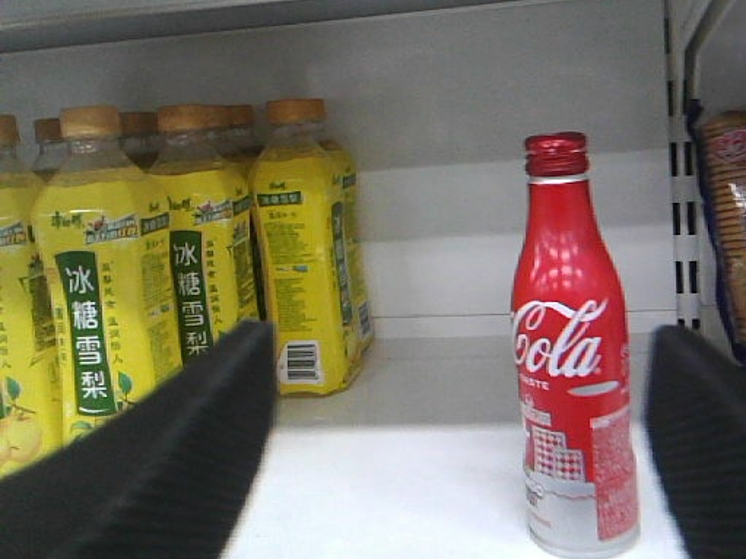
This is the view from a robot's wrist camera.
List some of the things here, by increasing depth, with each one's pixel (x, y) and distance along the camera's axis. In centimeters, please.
- red cola bottle: [570, 333]; 31.4 cm
- yellow juice bottle: [101, 229]; 39.2 cm
- yellow juice bottle: [29, 380]; 40.8 cm
- yellow juice bottle: [208, 199]; 45.6 cm
- yellow juice bottle: [294, 183]; 50.4 cm
- yellow juice bottle: [221, 140]; 52.7 cm
- yellow juice bottle: [139, 129]; 53.7 cm
- yellow juice bottle: [237, 140]; 57.0 cm

